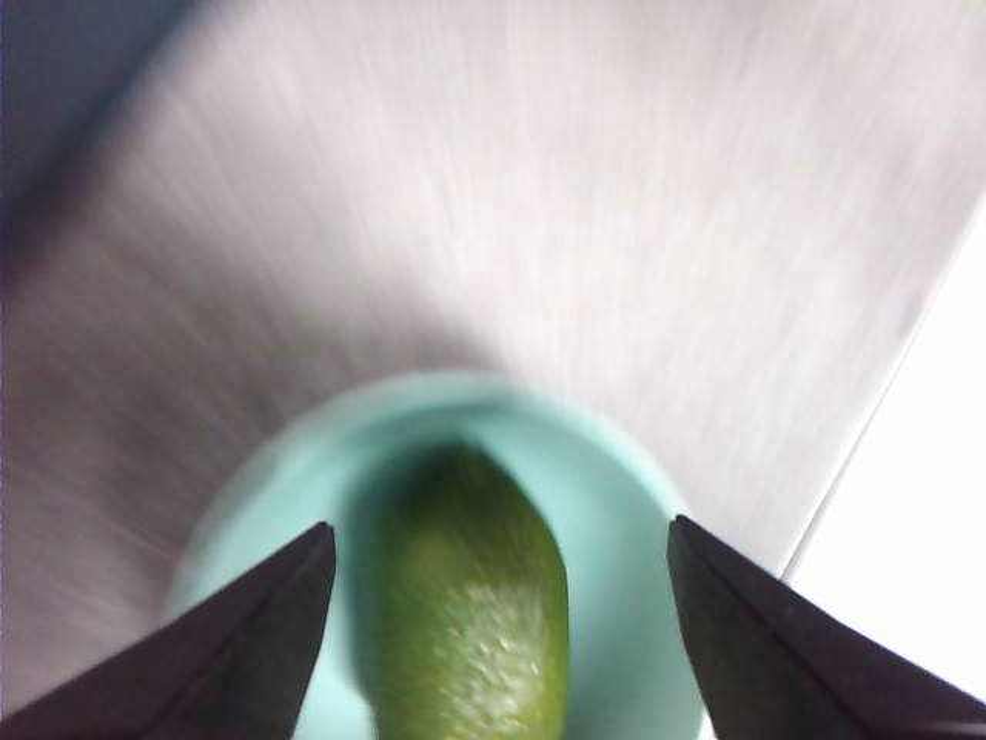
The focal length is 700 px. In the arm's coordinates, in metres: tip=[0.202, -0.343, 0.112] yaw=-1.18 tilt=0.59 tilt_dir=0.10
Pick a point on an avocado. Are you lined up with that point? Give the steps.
Avocado: at (470, 618)
Going straight down, the gripper lands at: (476, 533)
Offset right in the picture ≈ -0.001 m
Offset up in the picture ≈ -0.019 m
Picture right, in the arm's axes = (cos(yaw), sin(yaw)) = (cos(-1.18), sin(-1.18)) = (0.381, -0.925)
Picture up, in the arm's axes = (-sin(yaw), cos(yaw)) = (0.925, 0.381)
Move = offset right × picture right + offset up × picture up = -0.001 × (0.381, -0.925) + (-0.019) × (0.925, 0.381) = (-0.018, -0.006) m
New position = tip + move = (0.202, -0.343) + (-0.018, -0.006) = (0.184, -0.349) m
Distance to move = √((-0.018)² + (-0.006)²) = 0.019 m
Lined up (within 0.02 m)? 0.019 < 0.02, so yes
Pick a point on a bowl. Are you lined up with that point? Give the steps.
Bowl: at (617, 511)
Going straight down, the gripper lands at: (476, 533)
Offset right in the picture ≈ 0.039 m
Offset up in the picture ≈ 0.005 m
Picture right, in the arm's axes = (cos(yaw), sin(yaw)) = (cos(-1.18), sin(-1.18)) = (0.381, -0.925)
Picture up, in the arm's axes = (-sin(yaw), cos(yaw)) = (0.925, 0.381)
Move = offset right × picture right + offset up × picture up = 0.039 × (0.381, -0.925) + 0.005 × (0.925, 0.381) = (0.019, -0.034) m
New position = tip + move = (0.202, -0.343) + (0.019, -0.034) = (0.221, -0.377) m
Distance to move = √(0.019² + (-0.034)²) = 0.039 m
Lined up (within 0.02 m)? 0.039 ≥ 0.02, so no
